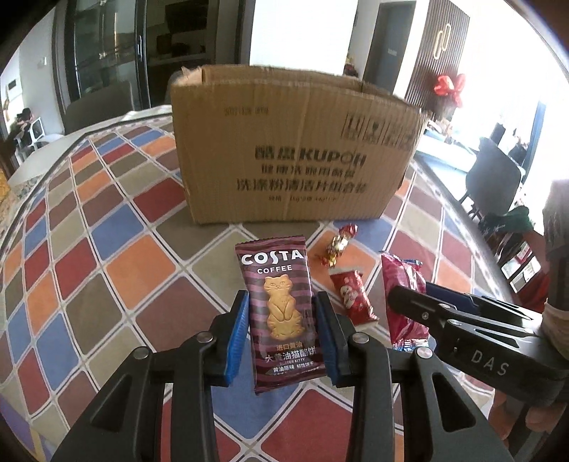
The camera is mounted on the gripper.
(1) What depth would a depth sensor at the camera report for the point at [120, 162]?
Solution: About 30.8 cm from the camera.
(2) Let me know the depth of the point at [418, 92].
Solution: Its depth is about 167.5 cm.
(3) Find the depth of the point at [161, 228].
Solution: I'd say 22.5 cm.
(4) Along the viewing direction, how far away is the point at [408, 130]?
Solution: 15.9 cm from the camera.
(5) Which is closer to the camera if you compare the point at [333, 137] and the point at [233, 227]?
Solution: the point at [333, 137]
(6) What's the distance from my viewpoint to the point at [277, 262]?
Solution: Roughly 13.0 cm from the viewpoint.
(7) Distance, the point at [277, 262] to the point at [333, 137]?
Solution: My estimate is 11.4 cm.
